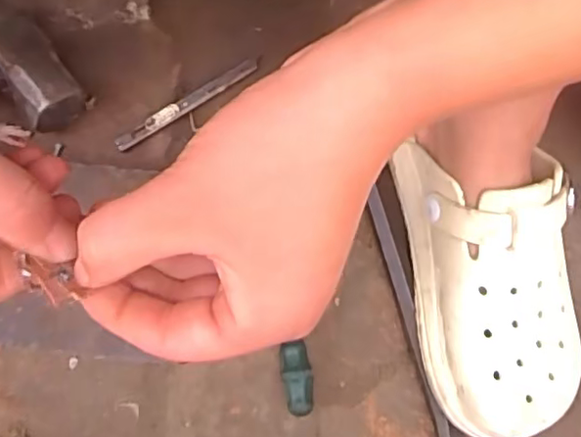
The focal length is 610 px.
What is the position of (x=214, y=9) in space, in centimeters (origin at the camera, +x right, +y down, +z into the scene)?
(-6.1, -16.9, 49.6)

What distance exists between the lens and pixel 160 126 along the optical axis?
464 mm

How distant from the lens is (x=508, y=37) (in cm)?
17.1

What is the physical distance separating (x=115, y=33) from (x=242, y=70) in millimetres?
106

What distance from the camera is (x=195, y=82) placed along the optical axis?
47.6 cm

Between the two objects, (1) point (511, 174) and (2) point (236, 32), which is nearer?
(1) point (511, 174)

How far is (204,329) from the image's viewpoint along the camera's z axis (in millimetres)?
202

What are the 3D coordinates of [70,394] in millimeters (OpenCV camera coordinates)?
(-151, 121, 420)

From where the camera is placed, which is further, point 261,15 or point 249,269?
point 261,15

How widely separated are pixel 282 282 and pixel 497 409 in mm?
239

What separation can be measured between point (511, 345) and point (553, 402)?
0.143 ft

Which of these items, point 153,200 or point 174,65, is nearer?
point 153,200

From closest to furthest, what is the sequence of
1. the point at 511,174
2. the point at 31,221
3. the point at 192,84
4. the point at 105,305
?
the point at 31,221
the point at 105,305
the point at 511,174
the point at 192,84

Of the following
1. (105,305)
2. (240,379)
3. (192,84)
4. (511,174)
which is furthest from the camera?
(192,84)

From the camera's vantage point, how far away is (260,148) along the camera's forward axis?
17.9cm

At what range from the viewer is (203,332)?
0.20 meters

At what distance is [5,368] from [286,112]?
0.34 metres

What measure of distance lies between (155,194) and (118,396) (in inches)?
10.94

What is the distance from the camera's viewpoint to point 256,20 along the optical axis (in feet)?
1.62

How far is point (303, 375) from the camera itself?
41.2 cm

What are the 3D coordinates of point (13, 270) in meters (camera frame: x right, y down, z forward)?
(-0.091, 0.017, 0.201)

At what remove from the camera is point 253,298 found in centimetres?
18.8

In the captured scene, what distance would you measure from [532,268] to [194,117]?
0.27 m
